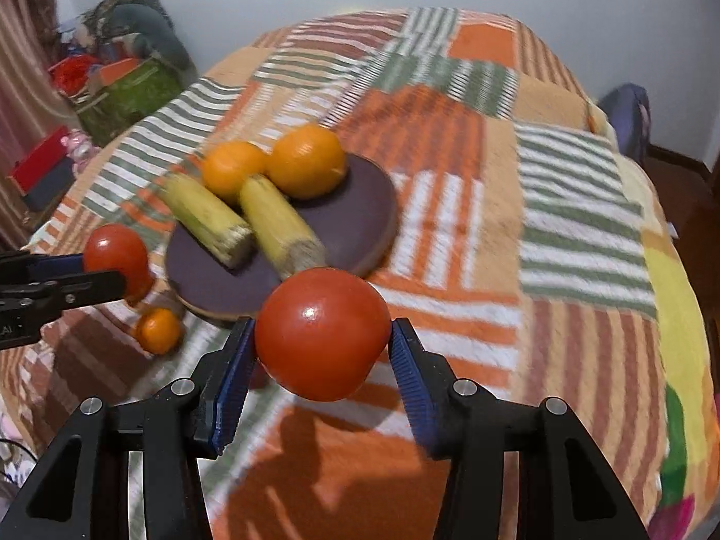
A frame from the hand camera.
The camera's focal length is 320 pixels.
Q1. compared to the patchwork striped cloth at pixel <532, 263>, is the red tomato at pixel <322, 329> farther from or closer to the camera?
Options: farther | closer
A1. closer

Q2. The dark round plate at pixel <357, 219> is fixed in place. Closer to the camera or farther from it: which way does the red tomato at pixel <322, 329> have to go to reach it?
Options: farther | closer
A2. farther

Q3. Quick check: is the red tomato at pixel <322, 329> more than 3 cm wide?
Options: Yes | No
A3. Yes

